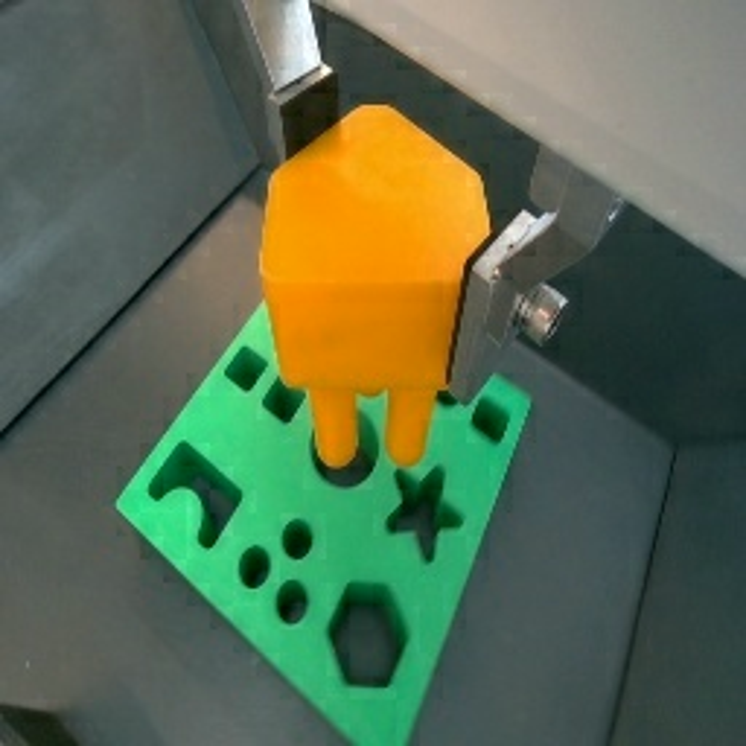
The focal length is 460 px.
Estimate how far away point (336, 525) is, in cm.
32.1
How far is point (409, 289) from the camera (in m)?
0.12
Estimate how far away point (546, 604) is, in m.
0.35
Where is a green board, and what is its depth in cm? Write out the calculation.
Location: (316, 569)
Edge pixels: (146, 458), (466, 576)
Apparent size = √((466 − 146)² + (576 − 458)²) = 341 px
Real size ≈ 23.9 cm
Depth = focal length × real size ÷ apparent size = 460 × 23.9 ÷ 341 = 32.2 cm
